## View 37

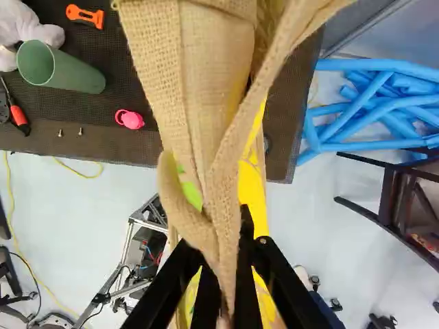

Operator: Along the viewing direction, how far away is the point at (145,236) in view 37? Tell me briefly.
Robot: Somewhere near 31.0in.
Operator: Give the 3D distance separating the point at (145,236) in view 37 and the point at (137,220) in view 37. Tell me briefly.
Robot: approx 7.2in
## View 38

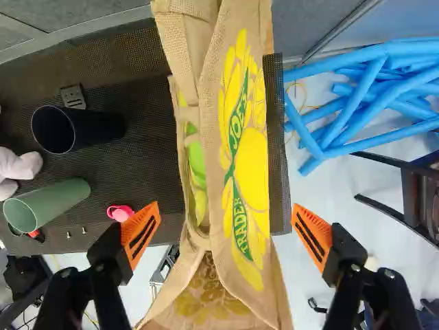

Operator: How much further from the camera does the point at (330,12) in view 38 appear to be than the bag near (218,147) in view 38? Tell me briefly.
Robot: Around 11.2in, I think.
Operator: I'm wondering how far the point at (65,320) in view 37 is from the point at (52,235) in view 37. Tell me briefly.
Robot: Looks like 38.3in.
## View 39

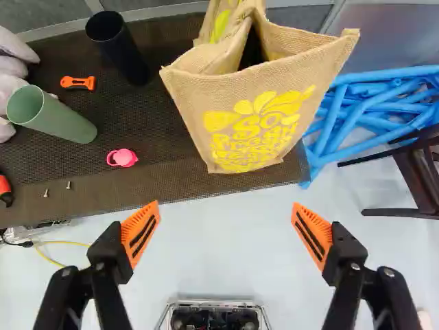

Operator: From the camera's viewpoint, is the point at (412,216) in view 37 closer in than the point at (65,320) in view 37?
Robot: yes
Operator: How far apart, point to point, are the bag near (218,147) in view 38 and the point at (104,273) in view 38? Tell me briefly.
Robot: Roughly 5.5in.
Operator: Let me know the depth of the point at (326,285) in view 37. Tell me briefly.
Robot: Estimated at 57.6in.
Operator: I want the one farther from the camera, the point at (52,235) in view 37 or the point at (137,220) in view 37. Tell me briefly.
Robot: The point at (52,235) in view 37 is the farther one.
